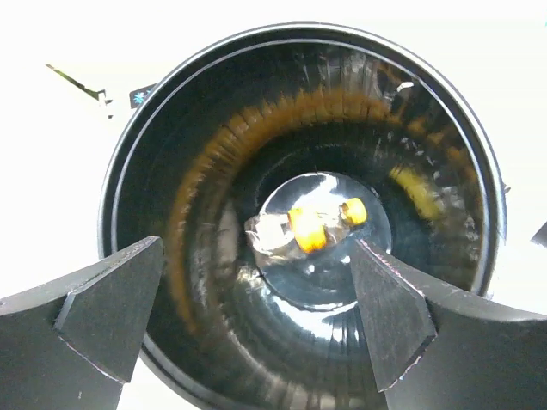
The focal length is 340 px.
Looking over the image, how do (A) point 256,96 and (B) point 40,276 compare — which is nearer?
(A) point 256,96

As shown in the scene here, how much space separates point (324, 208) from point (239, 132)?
6.57 inches

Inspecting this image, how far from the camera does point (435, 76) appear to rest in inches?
7.18

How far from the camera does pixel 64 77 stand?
1.838 feet

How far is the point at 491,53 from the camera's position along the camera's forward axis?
441 mm

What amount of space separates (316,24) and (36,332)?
202 mm

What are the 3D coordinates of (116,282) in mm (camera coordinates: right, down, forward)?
(-50, 25, 107)

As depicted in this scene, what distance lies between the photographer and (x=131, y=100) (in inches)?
22.54

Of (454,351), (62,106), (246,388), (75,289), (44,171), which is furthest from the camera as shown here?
(62,106)

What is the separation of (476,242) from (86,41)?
0.574m

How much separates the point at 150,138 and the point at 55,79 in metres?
0.441

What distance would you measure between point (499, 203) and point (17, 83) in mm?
586

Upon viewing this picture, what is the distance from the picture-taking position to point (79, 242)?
0.506 meters

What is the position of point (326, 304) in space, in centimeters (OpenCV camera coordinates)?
(6.2, 11.7, 39.6)

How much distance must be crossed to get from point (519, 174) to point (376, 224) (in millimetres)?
185

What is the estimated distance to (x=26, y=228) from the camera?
0.426 meters

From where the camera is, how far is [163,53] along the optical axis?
1.820 feet

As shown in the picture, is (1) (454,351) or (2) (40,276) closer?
(1) (454,351)

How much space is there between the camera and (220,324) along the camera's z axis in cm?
27.2

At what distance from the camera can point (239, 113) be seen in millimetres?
274

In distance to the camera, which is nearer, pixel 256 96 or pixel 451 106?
pixel 451 106

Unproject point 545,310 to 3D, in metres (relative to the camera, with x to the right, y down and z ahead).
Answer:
(0.308, 0.120, 0.382)

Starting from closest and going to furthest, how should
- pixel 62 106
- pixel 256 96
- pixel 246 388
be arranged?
pixel 246 388 < pixel 256 96 < pixel 62 106
